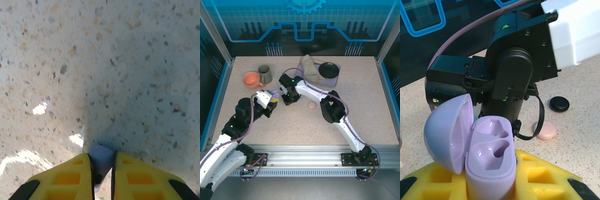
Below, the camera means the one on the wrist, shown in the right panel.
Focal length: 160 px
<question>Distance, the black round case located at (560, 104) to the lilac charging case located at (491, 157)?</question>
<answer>About 39.2 centimeters.</answer>
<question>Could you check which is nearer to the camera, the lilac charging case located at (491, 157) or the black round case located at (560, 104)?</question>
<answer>The lilac charging case.</answer>
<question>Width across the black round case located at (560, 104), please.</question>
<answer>About 4.8 centimeters.</answer>
